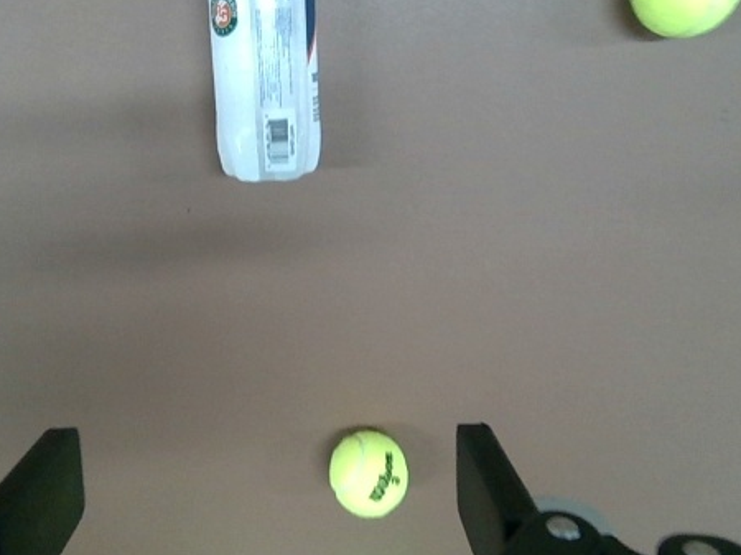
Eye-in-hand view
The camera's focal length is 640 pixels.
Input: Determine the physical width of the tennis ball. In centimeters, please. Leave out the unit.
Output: 6.9
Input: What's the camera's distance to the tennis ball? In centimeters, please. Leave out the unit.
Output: 52.8
